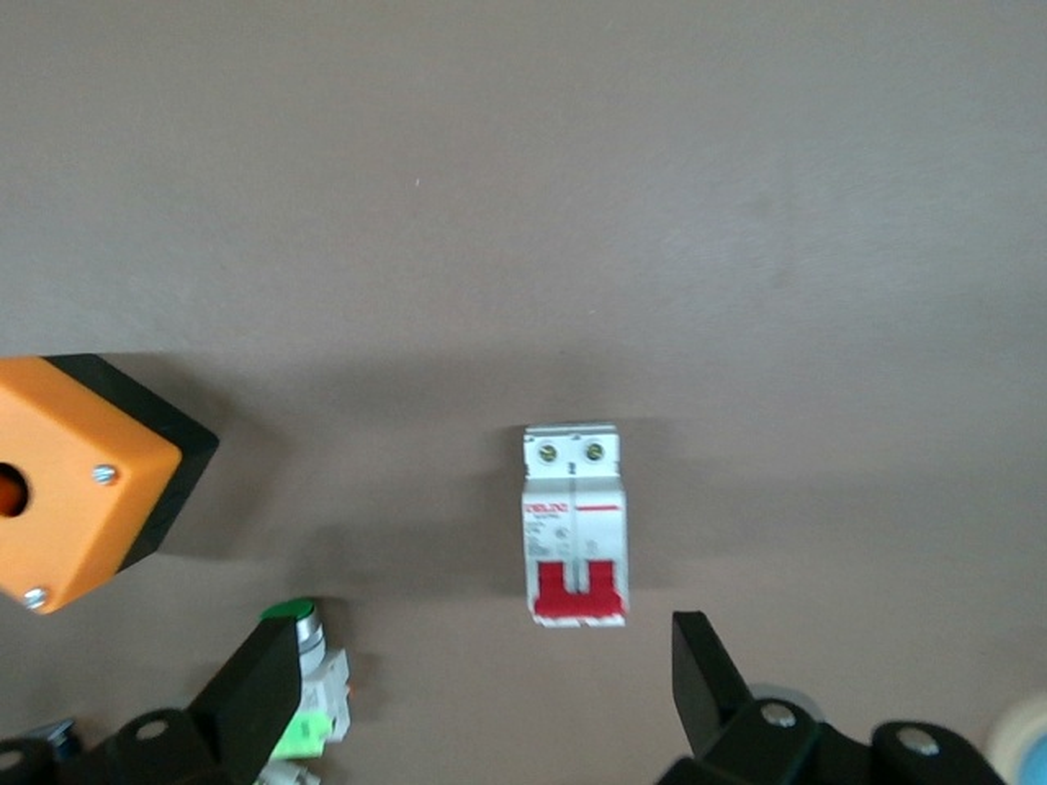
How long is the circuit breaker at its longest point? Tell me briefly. Roughly 7.5cm at its longest.
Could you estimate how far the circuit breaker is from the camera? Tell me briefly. Around 22.6cm.
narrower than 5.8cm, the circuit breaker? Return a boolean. true
